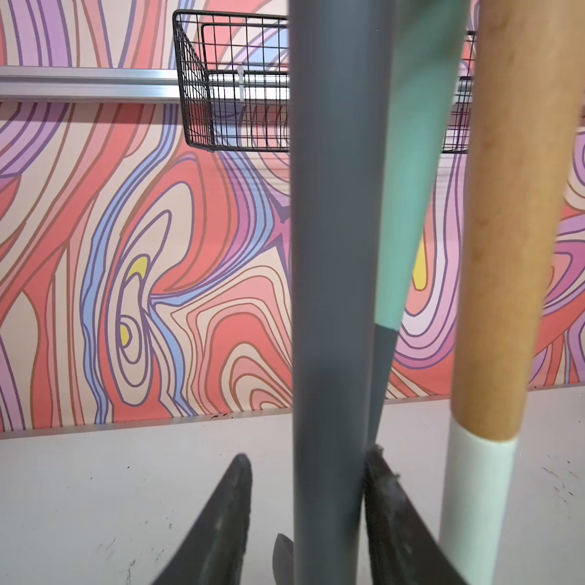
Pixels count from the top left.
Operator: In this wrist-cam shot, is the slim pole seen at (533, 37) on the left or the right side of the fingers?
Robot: Right
